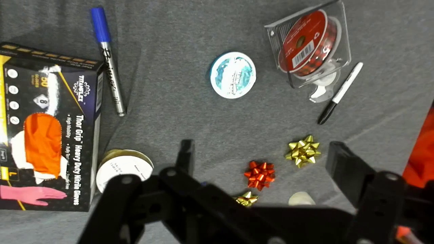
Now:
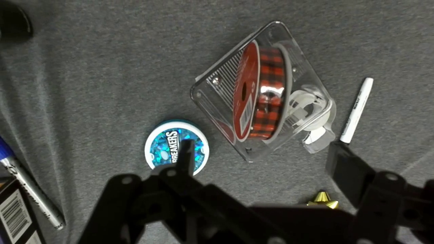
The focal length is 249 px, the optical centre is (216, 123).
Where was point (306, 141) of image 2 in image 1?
[312, 96]
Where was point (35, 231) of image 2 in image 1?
[100, 113]
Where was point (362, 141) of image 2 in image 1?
[343, 106]
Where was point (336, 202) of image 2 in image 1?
[318, 143]
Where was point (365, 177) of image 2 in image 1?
on the gripper
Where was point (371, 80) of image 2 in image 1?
[361, 64]
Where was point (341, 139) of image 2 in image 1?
[333, 100]
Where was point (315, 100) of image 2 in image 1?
[332, 63]
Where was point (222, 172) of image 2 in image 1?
[252, 103]
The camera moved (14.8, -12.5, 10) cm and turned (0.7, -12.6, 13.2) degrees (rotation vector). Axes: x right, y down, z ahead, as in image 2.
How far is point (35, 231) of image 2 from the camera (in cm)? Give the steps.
Match in image 1: (100, 113)
Lens distortion: small
Without the rotation = (100, 113) rotated by (-0.7, 12.6, -13.2) degrees = (162, 135)
Shift in x = 162 - 35 = 127 px
Pixels from centre = 162 - 216 = -54 px
Depth = (focal length * move right - pixels from centre * move ahead) / shift = (249 * 14.8 - (-54) * 10) / 127 = (3685.2 - (-540)) / 127 = 4225.2 / 127 = 33.3 cm
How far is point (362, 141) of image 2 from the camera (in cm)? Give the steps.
Match in image 1: (343, 106)
Lens distortion: small
Without the rotation = (343, 106) rotated by (-0.7, 12.6, -13.2) degrees = (413, 67)
Shift in y = 67 - 141 = -74 px
Pixels from centre = 67 - 123 = -56 px
Depth = (focal length * move down - pixels from centre * move ahead) / shift = (249 * (-12.5) - (-56) * 10) / (-74) = (-3112.5 - (-560)) / (-74) = -2552.5 / (-74) = 34.5 cm
